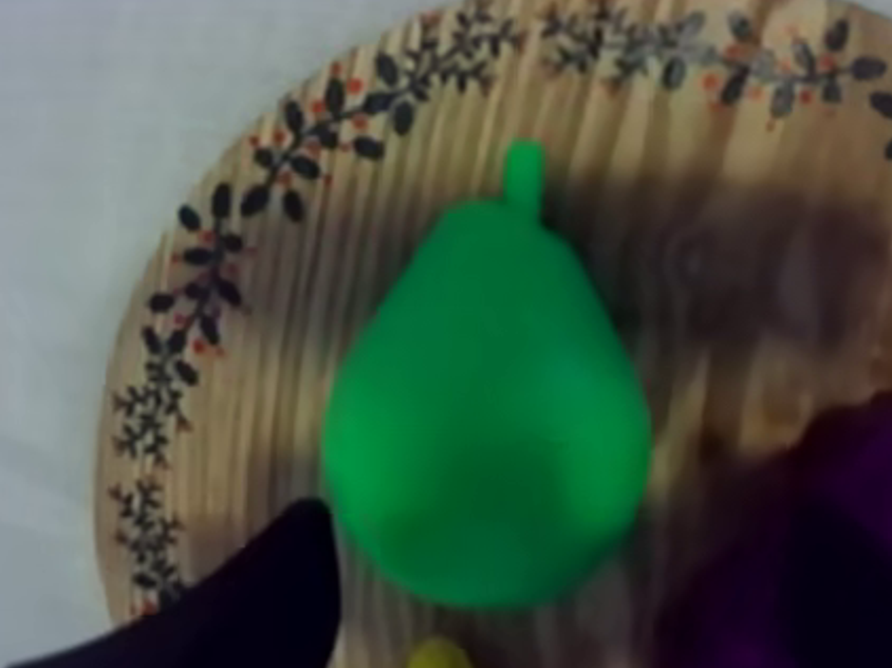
(1) 4.1 centimetres of clearance, enough for the pear at 487,430?
Solution: No.
(2) Looking at this photo, what's the depth of the pear at 487,430, in cm? Roughly is fine. Number only.
Solution: 15
(3) Straight-line distance, the pear at 487,430 to the round wooden board at 833,218, in cm? Roughly is fine. Number only.
Solution: 10
(4) the depth at the round wooden board at 833,218, in cm? Roughly is fine. Number only.
Solution: 19
